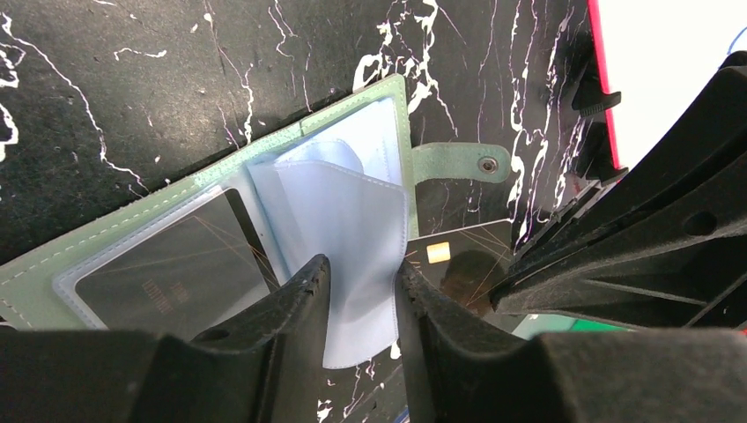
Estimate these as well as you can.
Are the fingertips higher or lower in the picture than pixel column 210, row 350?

higher

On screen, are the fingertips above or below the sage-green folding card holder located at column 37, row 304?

above

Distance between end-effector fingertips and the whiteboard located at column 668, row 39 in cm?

29.0

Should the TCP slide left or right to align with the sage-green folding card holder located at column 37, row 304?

left

